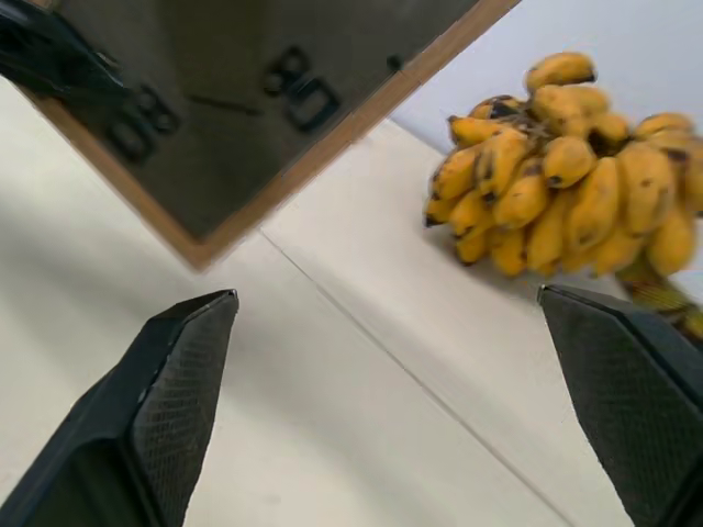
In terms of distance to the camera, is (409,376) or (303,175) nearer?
(303,175)

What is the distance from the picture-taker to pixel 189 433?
7.3cm

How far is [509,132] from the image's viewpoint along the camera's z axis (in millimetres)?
354

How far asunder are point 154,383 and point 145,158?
0.488ft

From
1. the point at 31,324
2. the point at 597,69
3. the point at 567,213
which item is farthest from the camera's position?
the point at 597,69

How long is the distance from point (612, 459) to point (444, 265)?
33.1 centimetres

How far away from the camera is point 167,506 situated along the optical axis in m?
0.065

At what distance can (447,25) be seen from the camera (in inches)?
6.58

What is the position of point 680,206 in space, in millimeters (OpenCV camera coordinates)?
(270, -45, 346)

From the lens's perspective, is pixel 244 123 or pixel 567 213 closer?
pixel 244 123

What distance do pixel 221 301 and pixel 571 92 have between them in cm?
41.3

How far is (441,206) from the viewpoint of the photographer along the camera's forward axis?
40.2 cm

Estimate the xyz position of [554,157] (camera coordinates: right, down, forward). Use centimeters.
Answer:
(15.9, -8.1, 32.9)

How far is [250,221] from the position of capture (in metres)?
0.194

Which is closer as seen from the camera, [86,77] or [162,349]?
[162,349]

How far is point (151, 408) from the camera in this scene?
6.1 centimetres

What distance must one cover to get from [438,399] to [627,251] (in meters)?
0.207

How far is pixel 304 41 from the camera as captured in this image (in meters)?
0.165

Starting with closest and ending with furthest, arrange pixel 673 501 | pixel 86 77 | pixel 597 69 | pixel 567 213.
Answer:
pixel 673 501 → pixel 86 77 → pixel 567 213 → pixel 597 69

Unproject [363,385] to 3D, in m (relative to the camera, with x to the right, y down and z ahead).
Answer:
(0.011, 0.077, 0.272)

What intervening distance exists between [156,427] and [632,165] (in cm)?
36.5

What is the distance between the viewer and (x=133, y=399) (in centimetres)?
6.0

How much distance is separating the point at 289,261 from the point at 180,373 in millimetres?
271
